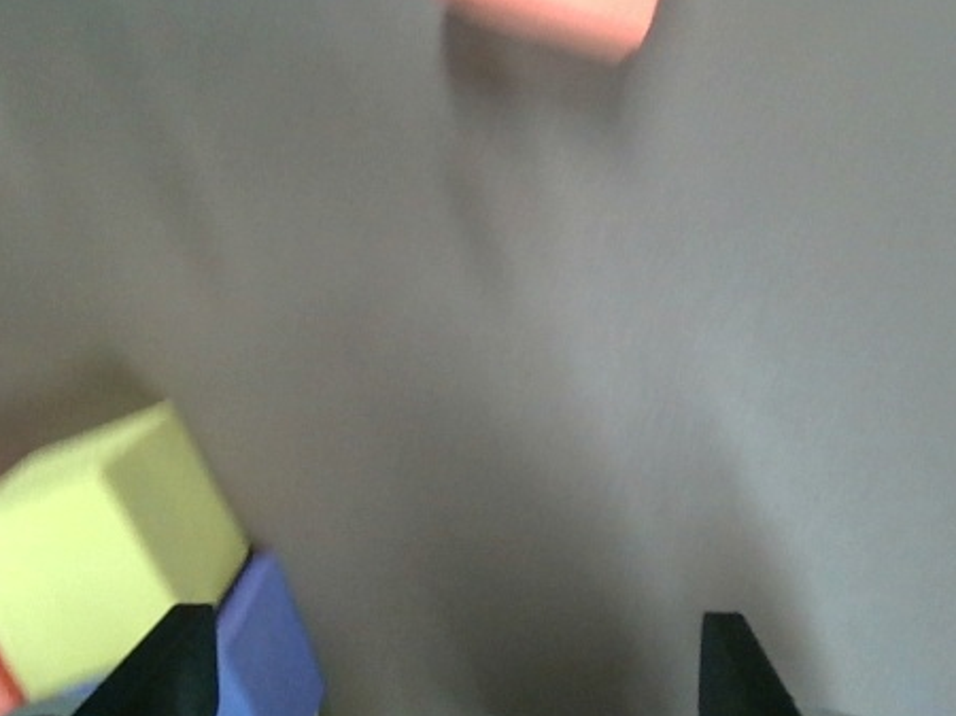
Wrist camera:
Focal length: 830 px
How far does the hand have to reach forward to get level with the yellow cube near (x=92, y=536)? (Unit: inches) 3.3
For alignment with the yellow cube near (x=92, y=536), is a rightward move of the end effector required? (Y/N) N
